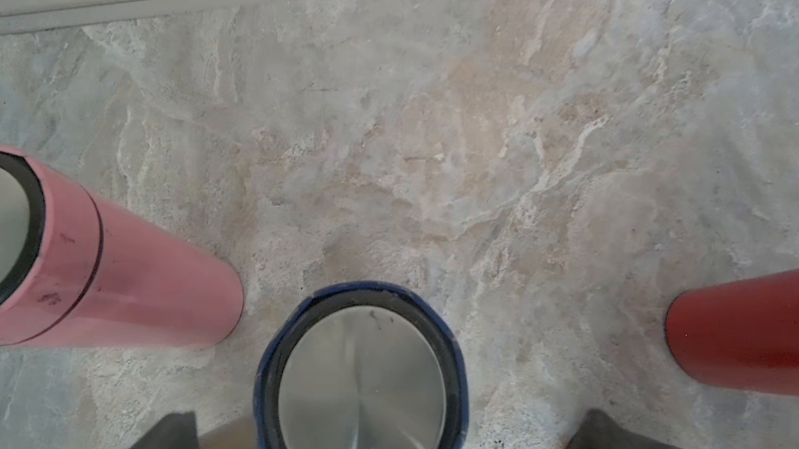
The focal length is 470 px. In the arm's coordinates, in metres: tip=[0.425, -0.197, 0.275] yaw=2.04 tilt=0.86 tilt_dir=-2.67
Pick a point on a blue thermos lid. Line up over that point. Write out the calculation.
Blue thermos lid: at (361, 397)
Where the gripper would land: (384, 408)
Gap right in the image ≈ -0.007 m
Gap up in the image ≈ 0.002 m
Image right, in the arm's axes = (cos(yaw), sin(yaw)) = (cos(2.04), sin(2.04)) = (-0.452, 0.892)
Image up, in the arm's axes = (-sin(yaw), cos(yaw)) = (-0.892, -0.452)
Move = gap right * image right + gap up * image up = -0.007 * (-0.452, 0.892) + 0.002 * (-0.892, -0.452) = (0.001, -0.007) m
Target = tip + move = (0.425, -0.197) + (0.001, -0.007) = (0.426, -0.204) m
Distance to move = sqrt(0.001^2 + (-0.007)^2) = 0.007 m
Lined up already (within 0.02 m)? 0.007 < 0.02, so yes
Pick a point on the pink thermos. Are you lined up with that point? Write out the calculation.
Pink thermos: at (55, 261)
Where the gripper would land: (384, 408)
Gap right in the image ≈ -0.112 m
Gap up in the image ≈ 0.041 m
Image right, in the arm's axes = (cos(yaw), sin(yaw)) = (cos(2.04), sin(2.04)) = (-0.452, 0.892)
Image up, in the arm's axes = (-sin(yaw), cos(yaw)) = (-0.892, -0.452)
Move = gap right * image right + gap up * image up = -0.112 * (-0.452, 0.892) + 0.041 * (-0.892, -0.452) = (0.014, -0.118) m
Target = tip + move = (0.425, -0.197) + (0.014, -0.118) = (0.439, -0.315) m
Distance to move = sqrt(0.014^2 + (-0.118)^2) = 0.119 m
Lined up (within 0.02 m)? 0.119 >= 0.02, so no
